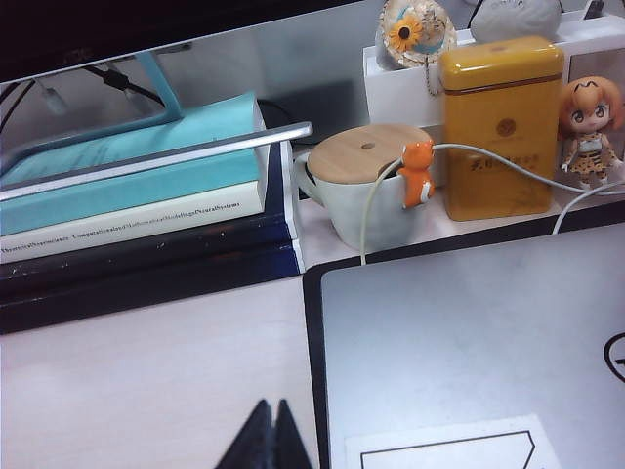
Q: Is there more horizontal room between the yellow tin at column 501, row 128 and the left edge of the photo than between it and the right edge?
A: Yes
Q: Which way should the camera turn, right or left, for the yellow tin at column 501, row 128 to leave the frame before whatever is at the centre of the current view does?
A: Left
